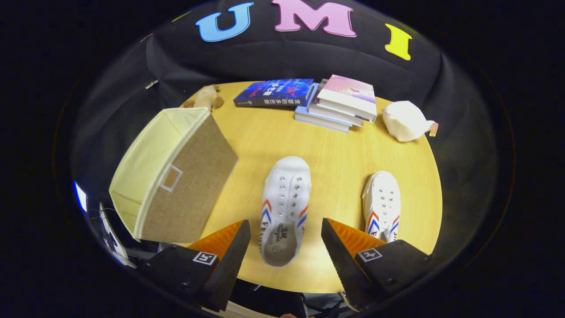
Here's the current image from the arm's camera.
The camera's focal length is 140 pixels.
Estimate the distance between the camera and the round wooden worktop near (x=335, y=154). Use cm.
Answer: 34.4
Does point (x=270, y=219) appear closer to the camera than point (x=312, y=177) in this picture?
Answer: Yes
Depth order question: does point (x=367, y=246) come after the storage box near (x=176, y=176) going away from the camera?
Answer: No
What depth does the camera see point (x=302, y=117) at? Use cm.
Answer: 40.3
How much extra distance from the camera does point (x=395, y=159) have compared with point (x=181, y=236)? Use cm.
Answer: 13.3
